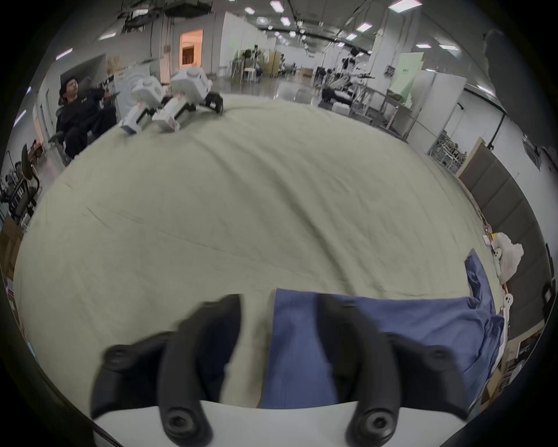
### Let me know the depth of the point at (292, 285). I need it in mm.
Approx. 157 millimetres.

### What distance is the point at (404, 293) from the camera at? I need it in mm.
Approx. 166 millimetres.

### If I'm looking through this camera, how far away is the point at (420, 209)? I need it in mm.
Approx. 290 millimetres.

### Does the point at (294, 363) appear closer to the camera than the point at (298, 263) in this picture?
Yes.

